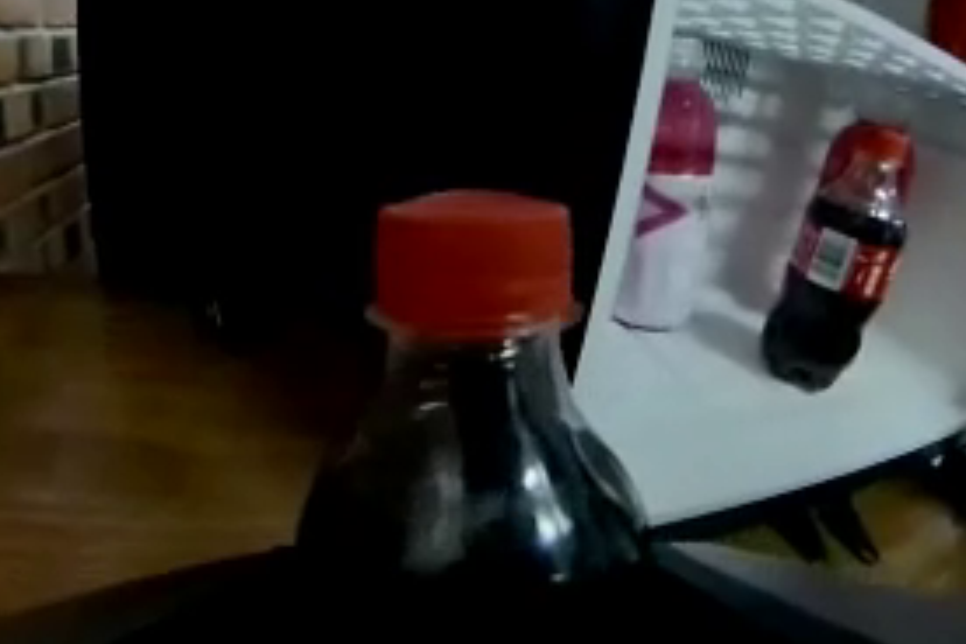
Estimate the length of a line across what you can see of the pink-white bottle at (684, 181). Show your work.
Physical size ≈ 15.2 cm
Endpoints: (651, 328), (705, 92)
Size in pixels = √((705 − 651)² + (328 − 92)²) = 242 px
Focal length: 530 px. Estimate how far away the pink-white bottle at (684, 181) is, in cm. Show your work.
Distance = focal length × physical size / size in pixels = 530 × 15.2 / 242 = 33.3 cm
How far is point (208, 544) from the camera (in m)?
0.22
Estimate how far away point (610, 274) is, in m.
0.14
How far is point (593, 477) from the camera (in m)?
0.09
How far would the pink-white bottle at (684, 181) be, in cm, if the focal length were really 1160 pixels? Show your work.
Distance = focal length × physical size / size in pixels = 1160 × 15.2 / 242 = 72.9 cm
